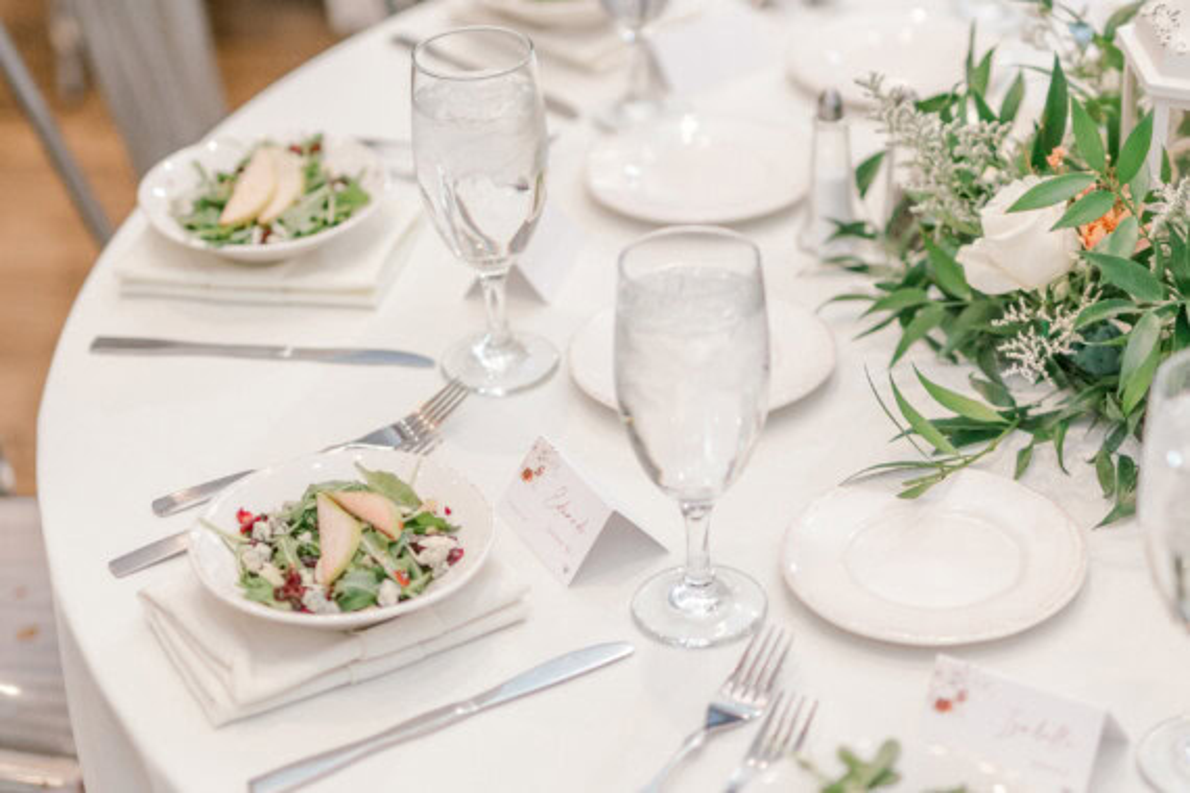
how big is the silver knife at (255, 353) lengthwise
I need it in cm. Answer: Approx. 22.4 centimeters.
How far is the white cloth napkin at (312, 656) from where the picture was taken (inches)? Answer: Approx. 47.3 inches.
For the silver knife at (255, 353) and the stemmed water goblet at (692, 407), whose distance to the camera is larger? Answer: The silver knife.
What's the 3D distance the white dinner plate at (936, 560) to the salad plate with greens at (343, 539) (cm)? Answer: Approx. 31.6 centimeters.
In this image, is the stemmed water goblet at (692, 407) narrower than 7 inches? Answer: Yes.
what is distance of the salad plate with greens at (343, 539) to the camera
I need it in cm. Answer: Approx. 122.9 centimeters.
